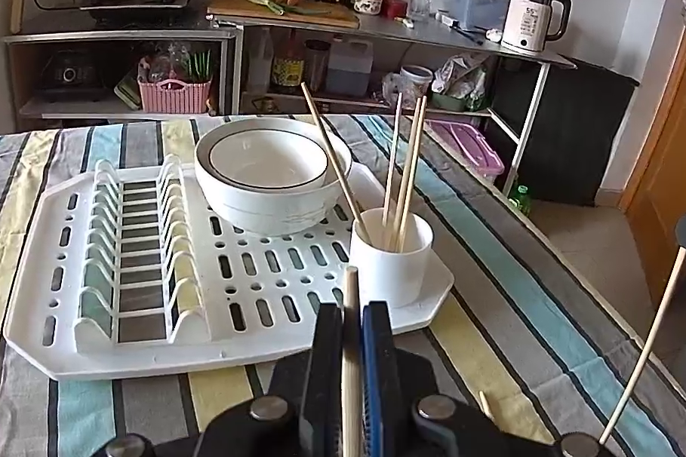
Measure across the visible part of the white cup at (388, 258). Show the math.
Physical size ≈ 6.4 cm
Opposite edges: (349, 252), (426, 265)
Size in pixels = √((426 - 349)² + (265 - 252)²) = 78 px
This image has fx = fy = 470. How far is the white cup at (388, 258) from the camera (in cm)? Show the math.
Depth = focal length · physical size / size in pixels = 470 · 6.4 / 78 = 38.6 cm
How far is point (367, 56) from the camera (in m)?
1.639
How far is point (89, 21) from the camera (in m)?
1.173
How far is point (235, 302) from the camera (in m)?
0.376
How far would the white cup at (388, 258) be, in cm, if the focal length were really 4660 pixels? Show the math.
Depth = focal length · physical size / size in pixels = 4660 · 6.4 / 78 = 382.4 cm
